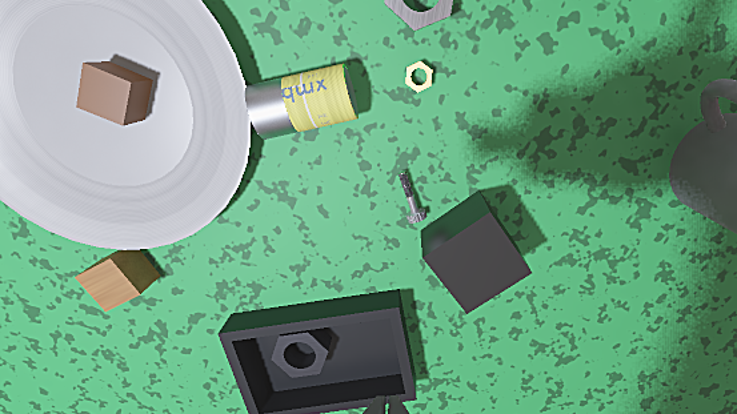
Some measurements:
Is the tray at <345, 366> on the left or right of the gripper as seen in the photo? left
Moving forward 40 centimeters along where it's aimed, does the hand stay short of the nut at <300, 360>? no
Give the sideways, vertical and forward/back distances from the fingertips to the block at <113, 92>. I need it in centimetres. left: 16.6 / up: 7.5 / forward: 19.0
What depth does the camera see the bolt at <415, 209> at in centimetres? 33.9
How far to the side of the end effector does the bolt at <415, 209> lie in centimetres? right: 0.9
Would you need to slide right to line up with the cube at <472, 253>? yes
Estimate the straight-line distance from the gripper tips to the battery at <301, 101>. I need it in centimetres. 20.9
